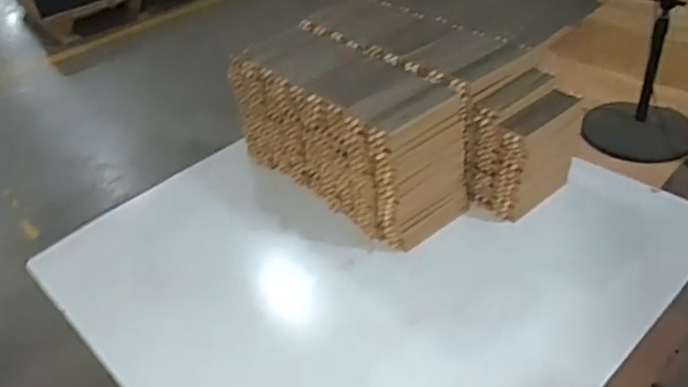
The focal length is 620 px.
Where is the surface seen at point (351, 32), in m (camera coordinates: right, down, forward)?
(0.018, -0.414, 1.593)

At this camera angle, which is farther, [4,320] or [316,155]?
[4,320]

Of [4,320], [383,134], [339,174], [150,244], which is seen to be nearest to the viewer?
[383,134]

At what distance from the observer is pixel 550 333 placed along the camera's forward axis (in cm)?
114.5

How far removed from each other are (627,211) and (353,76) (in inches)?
28.36

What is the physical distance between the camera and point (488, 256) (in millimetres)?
1272

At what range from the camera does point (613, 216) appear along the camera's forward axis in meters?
1.44

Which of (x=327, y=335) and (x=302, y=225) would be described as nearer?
(x=327, y=335)

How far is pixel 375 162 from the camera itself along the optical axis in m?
1.26

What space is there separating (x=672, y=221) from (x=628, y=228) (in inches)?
4.17

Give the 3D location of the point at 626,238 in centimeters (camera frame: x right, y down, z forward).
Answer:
(63.4, 10.1, 138.5)

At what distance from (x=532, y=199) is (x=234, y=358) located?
754mm

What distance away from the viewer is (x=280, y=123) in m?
1.54

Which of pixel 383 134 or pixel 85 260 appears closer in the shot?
pixel 383 134

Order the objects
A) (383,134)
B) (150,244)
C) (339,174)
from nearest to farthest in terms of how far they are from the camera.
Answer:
(383,134) → (339,174) → (150,244)

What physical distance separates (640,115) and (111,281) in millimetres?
1971

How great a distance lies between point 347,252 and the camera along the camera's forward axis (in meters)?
1.41

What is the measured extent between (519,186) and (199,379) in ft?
2.60

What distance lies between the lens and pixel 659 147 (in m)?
2.33

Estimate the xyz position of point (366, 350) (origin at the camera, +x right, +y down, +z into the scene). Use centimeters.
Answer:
(4.2, 29.6, 116.6)

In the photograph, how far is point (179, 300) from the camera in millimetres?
1405

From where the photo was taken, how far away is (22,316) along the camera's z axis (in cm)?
208.2

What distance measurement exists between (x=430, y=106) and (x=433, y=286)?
0.36 meters
